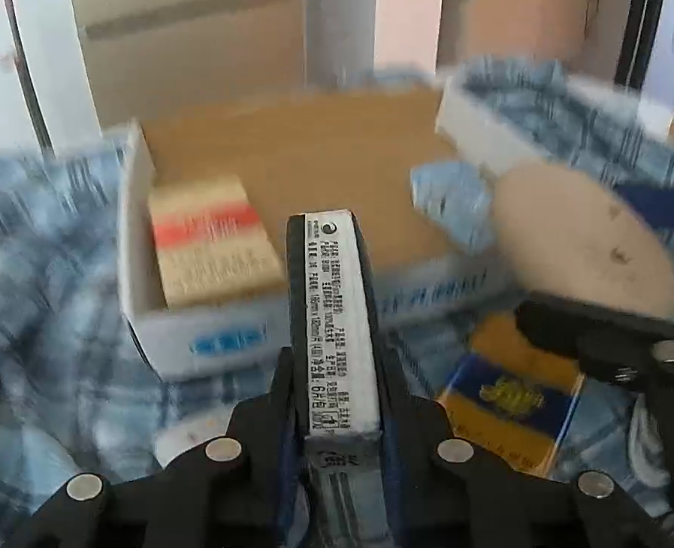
camera depth of the slim black pack at x=330, y=321 - 108 mm.
front-most of the spot at pixel x=52, y=285, the spot at pixel x=479, y=514 - The spot at pixel x=479, y=514.
sensor-to-spot at pixel x=506, y=451 distance - 148 mm.
real distance the spot at pixel x=50, y=46 to the slim black pack at x=330, y=321 - 1519 mm.
the spot at pixel x=488, y=148 vs the spot at pixel x=4, y=340 nearer - The spot at pixel x=4, y=340.
